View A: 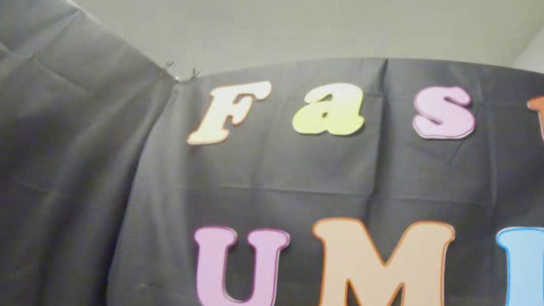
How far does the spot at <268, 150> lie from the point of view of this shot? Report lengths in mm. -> 952
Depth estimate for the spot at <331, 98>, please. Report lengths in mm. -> 999
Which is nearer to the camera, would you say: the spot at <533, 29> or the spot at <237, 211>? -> spot at <237, 211>
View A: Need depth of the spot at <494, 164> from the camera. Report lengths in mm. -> 679
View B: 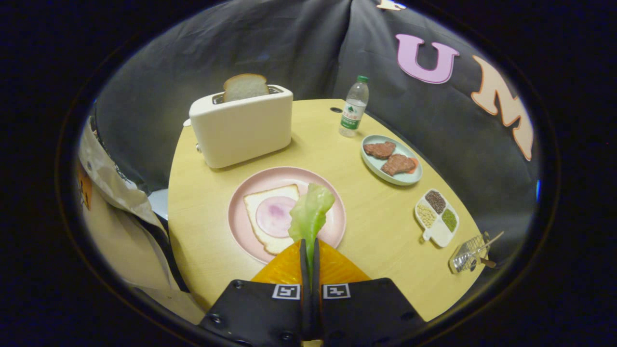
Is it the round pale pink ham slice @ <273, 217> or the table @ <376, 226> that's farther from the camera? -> table
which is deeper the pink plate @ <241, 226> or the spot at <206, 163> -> spot at <206, 163>
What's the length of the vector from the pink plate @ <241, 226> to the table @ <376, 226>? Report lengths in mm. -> 257
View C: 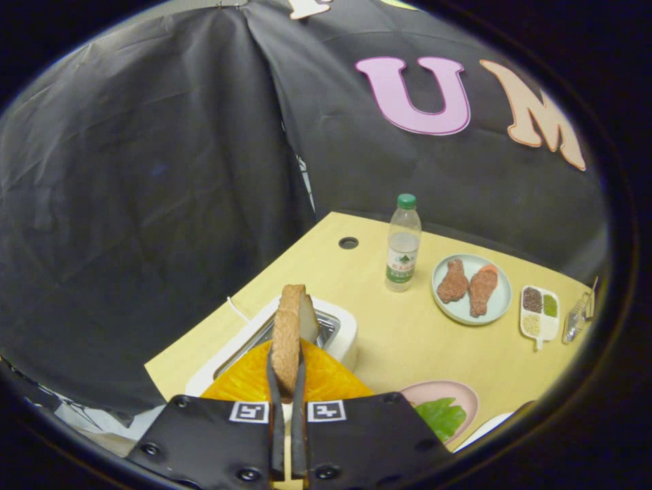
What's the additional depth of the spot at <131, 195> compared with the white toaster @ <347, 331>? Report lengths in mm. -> 170
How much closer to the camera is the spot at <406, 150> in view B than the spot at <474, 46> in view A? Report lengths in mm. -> 1389
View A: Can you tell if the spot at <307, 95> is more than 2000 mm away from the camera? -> nope
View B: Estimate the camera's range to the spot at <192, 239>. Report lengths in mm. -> 209
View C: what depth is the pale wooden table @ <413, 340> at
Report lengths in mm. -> 340
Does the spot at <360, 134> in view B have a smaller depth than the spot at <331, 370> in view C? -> nope
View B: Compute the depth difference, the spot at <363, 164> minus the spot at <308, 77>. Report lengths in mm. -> -260
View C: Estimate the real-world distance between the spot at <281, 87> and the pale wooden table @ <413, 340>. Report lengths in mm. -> 837
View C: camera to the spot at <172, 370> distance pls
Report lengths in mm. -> 284
